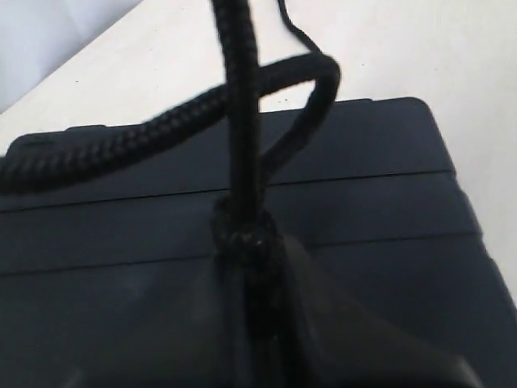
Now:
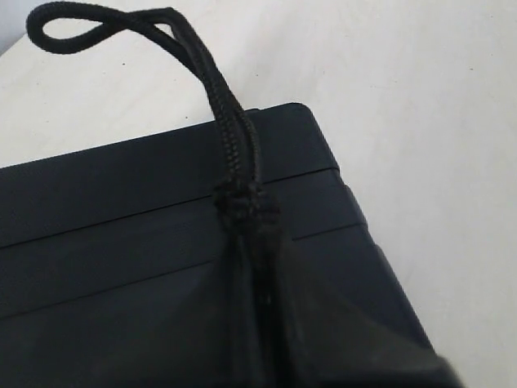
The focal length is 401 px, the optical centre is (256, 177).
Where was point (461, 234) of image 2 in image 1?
out of view
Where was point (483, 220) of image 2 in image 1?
out of view
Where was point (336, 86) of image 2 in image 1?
[442, 86]
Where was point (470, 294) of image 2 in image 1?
out of view
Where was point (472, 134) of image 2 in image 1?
out of view
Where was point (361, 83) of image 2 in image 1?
[470, 86]
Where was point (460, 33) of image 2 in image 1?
out of view
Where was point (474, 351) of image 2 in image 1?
out of view
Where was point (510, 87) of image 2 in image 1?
out of view
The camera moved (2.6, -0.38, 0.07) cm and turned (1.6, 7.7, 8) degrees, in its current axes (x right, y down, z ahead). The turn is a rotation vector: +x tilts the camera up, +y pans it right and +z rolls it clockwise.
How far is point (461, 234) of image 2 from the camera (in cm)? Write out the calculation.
Match in image 1: out of view, so can't triangulate
Depth by eye ≈ 26.9 cm
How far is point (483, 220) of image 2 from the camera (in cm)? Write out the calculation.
Match in image 1: out of view, so can't triangulate
Depth by eye ≈ 27.4 cm
